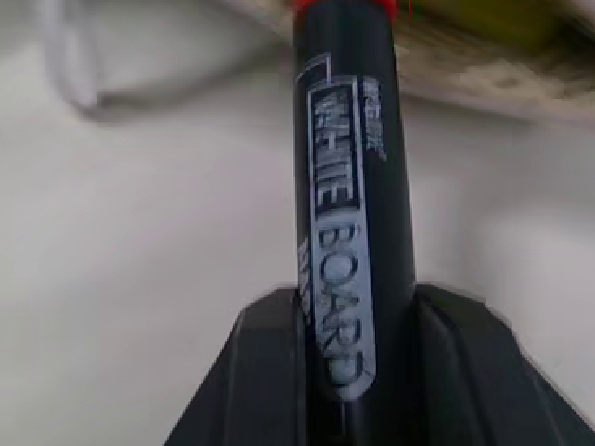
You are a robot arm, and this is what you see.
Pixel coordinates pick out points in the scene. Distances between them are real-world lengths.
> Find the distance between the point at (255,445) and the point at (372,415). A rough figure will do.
approx 2 centimeters
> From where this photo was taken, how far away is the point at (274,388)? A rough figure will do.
The camera is 7 centimeters from the point at (274,388).
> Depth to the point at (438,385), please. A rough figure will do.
7 centimeters.
